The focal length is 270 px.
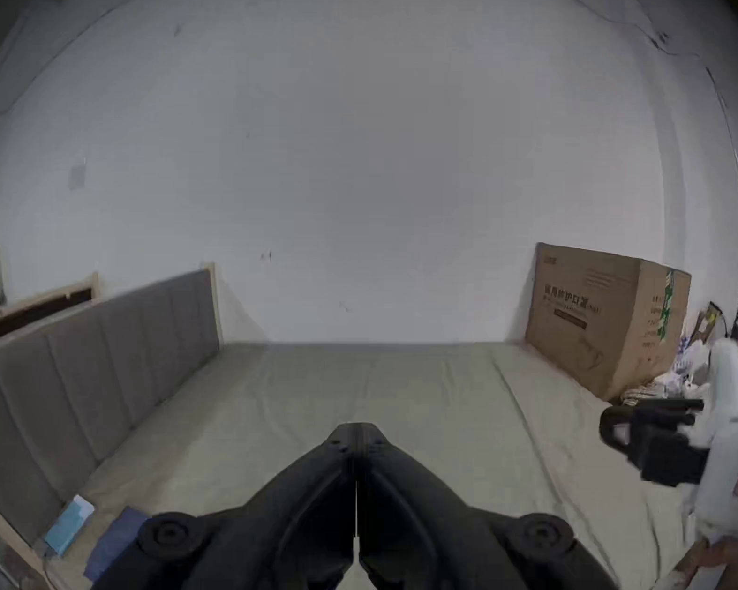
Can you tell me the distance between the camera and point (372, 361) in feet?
3.31

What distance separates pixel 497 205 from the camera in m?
1.07

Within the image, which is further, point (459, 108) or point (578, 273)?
point (459, 108)

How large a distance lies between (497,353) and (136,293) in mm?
1358

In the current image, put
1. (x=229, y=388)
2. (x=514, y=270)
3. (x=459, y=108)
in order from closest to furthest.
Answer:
(x=229, y=388)
(x=459, y=108)
(x=514, y=270)

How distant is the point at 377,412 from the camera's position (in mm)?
685

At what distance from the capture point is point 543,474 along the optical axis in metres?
0.42

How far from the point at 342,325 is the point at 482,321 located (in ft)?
2.13

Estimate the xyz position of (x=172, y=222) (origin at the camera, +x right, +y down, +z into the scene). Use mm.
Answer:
(-928, -363, 1018)

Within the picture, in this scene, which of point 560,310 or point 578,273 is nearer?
point 578,273

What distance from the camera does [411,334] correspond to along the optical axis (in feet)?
3.88

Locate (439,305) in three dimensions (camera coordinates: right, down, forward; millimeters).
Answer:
(314, 46, 1160)

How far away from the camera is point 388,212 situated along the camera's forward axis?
3.496 ft

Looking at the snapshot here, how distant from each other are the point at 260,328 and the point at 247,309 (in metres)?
0.11

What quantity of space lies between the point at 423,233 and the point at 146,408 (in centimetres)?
118.4

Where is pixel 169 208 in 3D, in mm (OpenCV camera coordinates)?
(-944, -433, 1003)

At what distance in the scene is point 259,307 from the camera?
1127 millimetres

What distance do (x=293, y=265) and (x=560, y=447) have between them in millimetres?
1132

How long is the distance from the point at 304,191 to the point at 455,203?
2.070 feet

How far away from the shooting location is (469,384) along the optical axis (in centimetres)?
82.9

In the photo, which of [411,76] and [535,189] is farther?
[535,189]

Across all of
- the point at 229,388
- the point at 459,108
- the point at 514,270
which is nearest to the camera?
the point at 229,388

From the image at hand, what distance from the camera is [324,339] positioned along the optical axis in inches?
46.08
